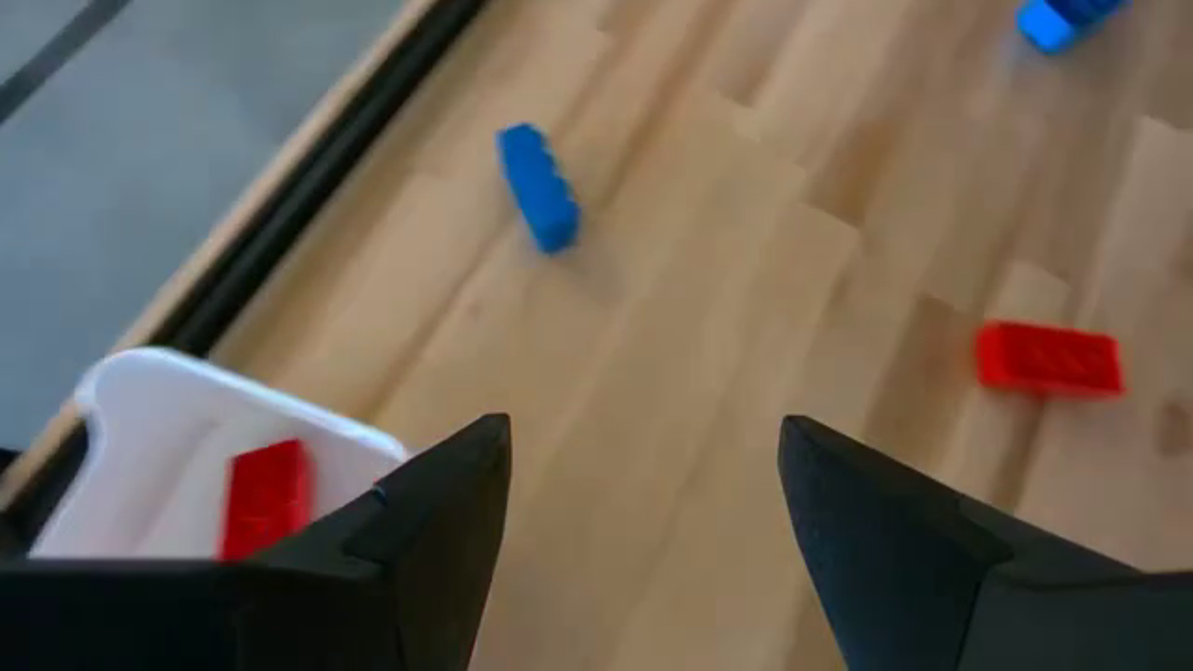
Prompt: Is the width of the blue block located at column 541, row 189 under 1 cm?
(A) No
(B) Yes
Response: (A) No

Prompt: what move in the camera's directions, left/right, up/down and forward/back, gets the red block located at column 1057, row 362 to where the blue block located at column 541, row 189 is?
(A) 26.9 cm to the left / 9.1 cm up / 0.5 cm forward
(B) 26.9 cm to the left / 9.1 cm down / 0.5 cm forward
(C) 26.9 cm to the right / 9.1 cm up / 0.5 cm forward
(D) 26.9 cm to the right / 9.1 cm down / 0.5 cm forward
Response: (A) 26.9 cm to the left / 9.1 cm up / 0.5 cm forward

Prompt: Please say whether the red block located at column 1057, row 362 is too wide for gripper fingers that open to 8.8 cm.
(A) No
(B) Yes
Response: (A) No

